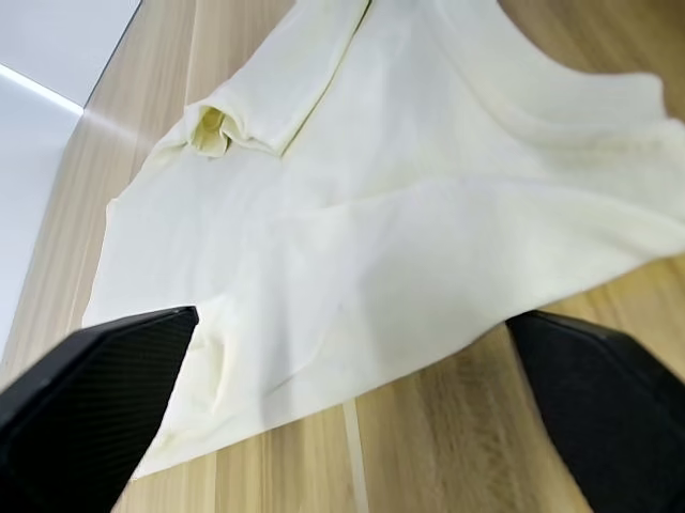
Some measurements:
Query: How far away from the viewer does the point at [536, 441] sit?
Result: Approx. 0.080m.
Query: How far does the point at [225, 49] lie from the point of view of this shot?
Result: Approx. 0.285m.
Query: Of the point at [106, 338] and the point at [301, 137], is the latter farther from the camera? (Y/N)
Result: Y.
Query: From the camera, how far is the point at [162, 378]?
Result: Approx. 0.080m.
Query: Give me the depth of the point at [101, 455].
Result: Approx. 0.060m.
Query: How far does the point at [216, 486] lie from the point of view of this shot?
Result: Approx. 0.152m.
